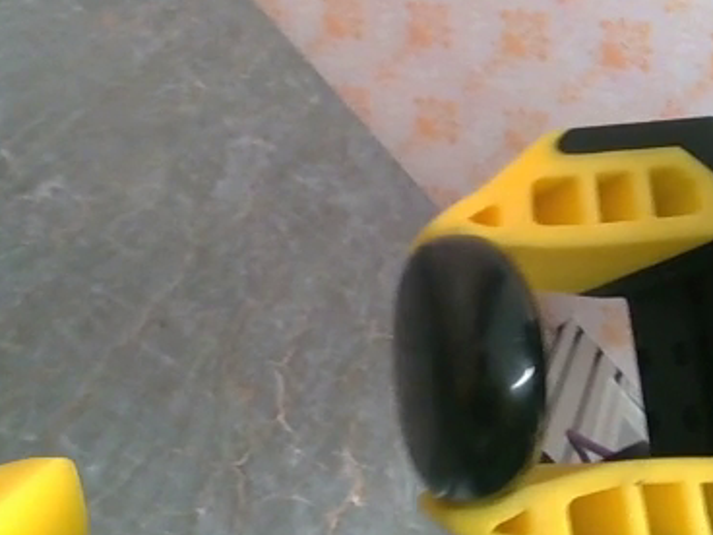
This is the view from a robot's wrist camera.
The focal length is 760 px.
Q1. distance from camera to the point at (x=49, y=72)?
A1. 50 cm, roughly.

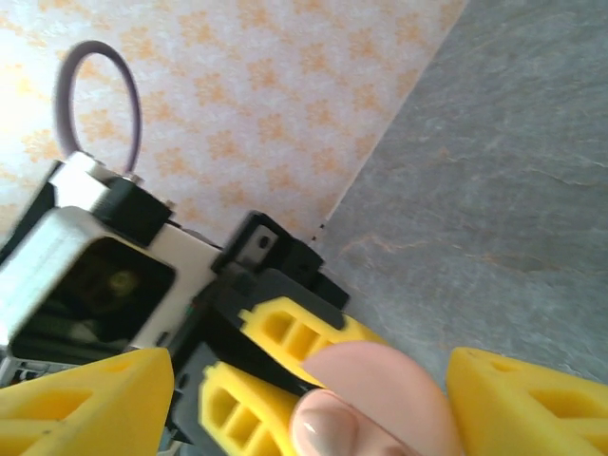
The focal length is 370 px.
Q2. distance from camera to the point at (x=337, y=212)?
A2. 67 cm, roughly.

